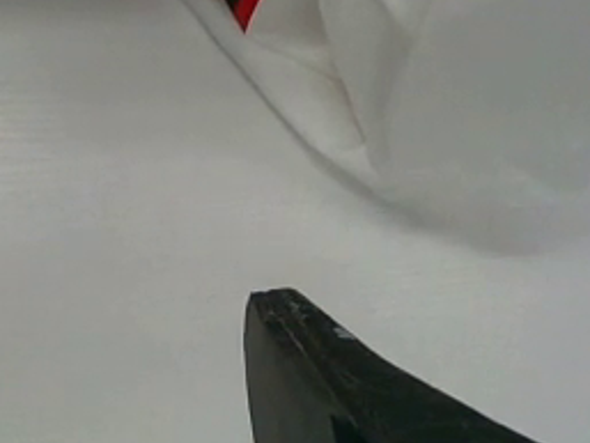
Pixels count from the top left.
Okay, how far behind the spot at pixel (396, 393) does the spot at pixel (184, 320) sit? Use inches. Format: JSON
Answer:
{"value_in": 14.7}
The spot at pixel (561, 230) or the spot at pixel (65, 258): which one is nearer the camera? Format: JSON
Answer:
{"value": "spot at pixel (65, 258)"}
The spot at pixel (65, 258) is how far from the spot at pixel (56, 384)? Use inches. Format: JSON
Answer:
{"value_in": 2.5}
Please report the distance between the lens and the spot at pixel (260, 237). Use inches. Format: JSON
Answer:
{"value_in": 19.5}
